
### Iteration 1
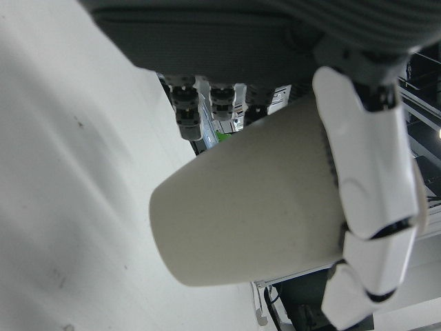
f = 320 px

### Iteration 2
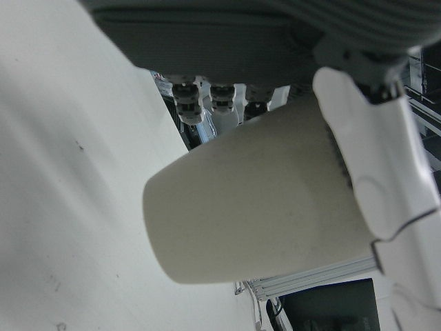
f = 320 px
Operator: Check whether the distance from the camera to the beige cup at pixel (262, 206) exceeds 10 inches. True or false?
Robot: False
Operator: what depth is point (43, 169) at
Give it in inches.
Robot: I'd say 8.6 inches.
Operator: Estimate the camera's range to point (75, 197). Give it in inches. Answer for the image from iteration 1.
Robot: It's about 7.9 inches away.
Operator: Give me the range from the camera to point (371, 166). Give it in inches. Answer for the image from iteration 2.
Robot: Around 2.9 inches.
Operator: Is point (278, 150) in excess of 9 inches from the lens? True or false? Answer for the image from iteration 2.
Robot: False
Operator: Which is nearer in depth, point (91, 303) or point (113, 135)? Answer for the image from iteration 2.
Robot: Looks like point (91, 303).
